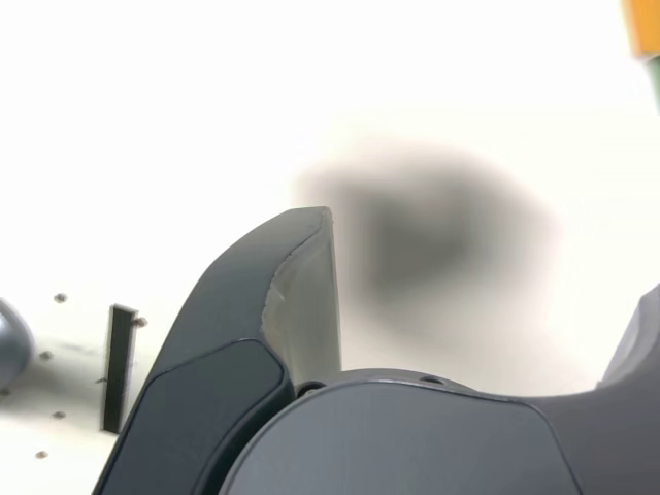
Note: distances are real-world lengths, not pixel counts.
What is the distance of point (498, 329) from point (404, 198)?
12.3cm

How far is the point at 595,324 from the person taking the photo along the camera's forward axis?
282mm

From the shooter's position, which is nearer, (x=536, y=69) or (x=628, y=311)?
(x=536, y=69)

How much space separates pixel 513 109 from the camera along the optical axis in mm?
229

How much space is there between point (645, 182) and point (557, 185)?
5.0 centimetres

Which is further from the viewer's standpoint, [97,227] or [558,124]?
[97,227]

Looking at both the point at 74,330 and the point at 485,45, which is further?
the point at 74,330

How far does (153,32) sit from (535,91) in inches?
8.64

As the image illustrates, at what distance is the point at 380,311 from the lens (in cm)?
29.3

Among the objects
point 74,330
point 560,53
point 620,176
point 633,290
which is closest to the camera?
point 560,53

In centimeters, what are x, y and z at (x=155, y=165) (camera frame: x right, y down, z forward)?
(-11.2, -5.4, 26.1)

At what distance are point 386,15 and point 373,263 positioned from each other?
149 millimetres

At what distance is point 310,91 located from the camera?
0.234m

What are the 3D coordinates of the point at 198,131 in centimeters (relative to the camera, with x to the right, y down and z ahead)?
(-8.0, -7.3, 25.0)

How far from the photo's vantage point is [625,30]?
8.20 inches

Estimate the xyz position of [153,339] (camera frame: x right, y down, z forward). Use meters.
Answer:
(-0.140, 0.074, 0.322)

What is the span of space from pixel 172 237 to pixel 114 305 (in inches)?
3.25

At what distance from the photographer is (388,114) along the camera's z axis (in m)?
0.236

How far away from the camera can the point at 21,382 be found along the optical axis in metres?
0.356

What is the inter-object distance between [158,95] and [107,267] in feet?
0.442

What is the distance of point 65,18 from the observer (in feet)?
0.753

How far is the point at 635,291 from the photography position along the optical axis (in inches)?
10.58

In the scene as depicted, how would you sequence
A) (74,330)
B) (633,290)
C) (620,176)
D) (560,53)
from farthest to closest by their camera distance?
(74,330)
(633,290)
(620,176)
(560,53)
